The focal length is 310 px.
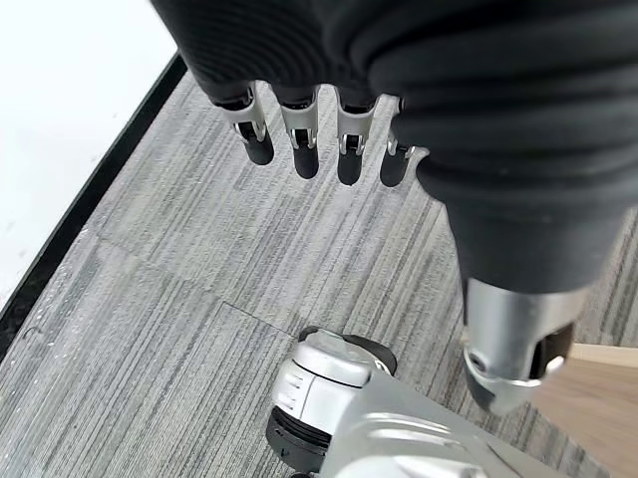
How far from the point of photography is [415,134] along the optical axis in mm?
62

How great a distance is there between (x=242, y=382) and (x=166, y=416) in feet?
0.482

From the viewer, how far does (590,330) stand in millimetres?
574

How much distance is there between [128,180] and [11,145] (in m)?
0.193

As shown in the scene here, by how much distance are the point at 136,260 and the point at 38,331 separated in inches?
8.83

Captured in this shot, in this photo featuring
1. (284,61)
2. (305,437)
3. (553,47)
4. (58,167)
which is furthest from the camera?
(58,167)

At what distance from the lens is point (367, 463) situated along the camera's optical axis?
14.7cm

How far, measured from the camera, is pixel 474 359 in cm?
8.1

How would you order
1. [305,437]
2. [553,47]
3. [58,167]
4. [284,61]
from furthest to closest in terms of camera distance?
[58,167]
[305,437]
[284,61]
[553,47]

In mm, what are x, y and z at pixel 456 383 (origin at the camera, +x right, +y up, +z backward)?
(233, -228, -562)

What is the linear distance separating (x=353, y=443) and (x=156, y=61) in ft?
2.635

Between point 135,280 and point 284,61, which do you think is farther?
point 135,280

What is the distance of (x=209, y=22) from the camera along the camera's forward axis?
2.63 inches

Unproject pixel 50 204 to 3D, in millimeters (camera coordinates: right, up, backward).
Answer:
(-514, 98, -580)

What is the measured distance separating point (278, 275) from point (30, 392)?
0.511 metres

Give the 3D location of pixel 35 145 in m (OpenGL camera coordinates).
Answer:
(-0.487, 0.187, -0.519)

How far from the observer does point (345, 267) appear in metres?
0.616

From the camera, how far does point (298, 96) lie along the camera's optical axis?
127 millimetres

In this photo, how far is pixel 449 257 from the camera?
61.2cm

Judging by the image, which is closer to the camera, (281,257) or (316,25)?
(316,25)

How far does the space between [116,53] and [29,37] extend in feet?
0.485

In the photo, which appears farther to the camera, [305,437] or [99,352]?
[99,352]

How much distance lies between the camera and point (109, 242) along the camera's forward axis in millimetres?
637
